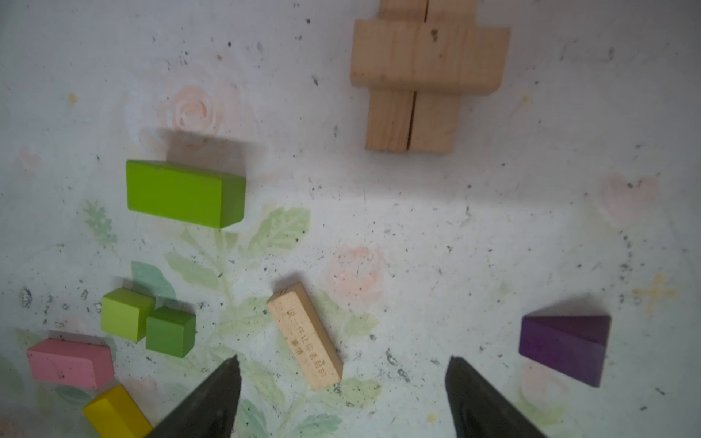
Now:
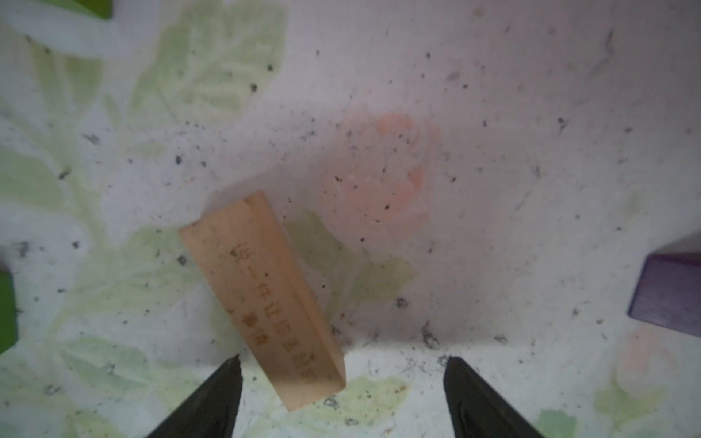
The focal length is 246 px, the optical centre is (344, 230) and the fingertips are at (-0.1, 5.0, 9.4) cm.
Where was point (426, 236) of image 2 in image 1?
[383, 303]
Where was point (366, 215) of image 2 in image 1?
[350, 292]
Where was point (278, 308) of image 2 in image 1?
[307, 338]
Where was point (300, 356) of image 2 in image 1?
[318, 362]
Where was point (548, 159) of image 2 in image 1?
[445, 265]
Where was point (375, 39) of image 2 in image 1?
[348, 218]
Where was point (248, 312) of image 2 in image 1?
[294, 339]
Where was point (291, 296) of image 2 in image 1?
[313, 332]
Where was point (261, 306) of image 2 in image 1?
[299, 337]
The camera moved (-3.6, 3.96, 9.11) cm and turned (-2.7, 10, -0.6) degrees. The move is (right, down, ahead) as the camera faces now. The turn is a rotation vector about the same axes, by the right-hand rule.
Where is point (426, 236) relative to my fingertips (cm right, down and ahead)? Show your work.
Same point in image 1: (383, 303)
Lens distortion: small
Corrected for the turn = (383, 303) rotated by (2.7, -10, 0.6) degrees = (339, 290)
Shift in x = 339 - 426 = -87 px
Pixels from centre = 339 - 344 = -5 px
Depth = (focal length · move right - pixels from centre · move ahead) / shift = (246 · (-3.6) - (-5) · 9.11) / (-87) = (-885.6 - (-45.55)) / (-87) = -840.05 / (-87) = 9.7 cm
Right of the camera = (x - centre x) · depth / focal length = (426 - 344) · 9.7 / 246 = 3.2 cm
Down from the camera = (y - centre y) · depth / focal length = (236 - 230) · 9.7 / 246 = 0.2 cm
From the fingertips = (right, down, depth) - fingertips = (3.2, 0.2, 9.7) - (-0.1, 5.0, 9.4) = (3.3, -4.8, 0.3) cm
Between the fingers? no
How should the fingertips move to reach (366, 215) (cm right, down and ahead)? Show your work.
Same point in image 1: (350, 292)
Lens distortion: small, but non-square pixels can throw off triangulation
Depth ≈ 9.1 cm
Right of the camera = (x - centre x) · depth / focal length = (366 - 344) · 9.1 / 246 = 0.8 cm
Down from the camera = (y - centre y) · depth / focal length = (215 - 230) · 9.1 / 246 = -0.6 cm
From the fingertips = (right, down, depth) - fingertips = (0.8, -0.6, 9.1) - (-0.1, 5.0, 9.4) = (0.9, -5.6, -0.3) cm
Between the fingers? no
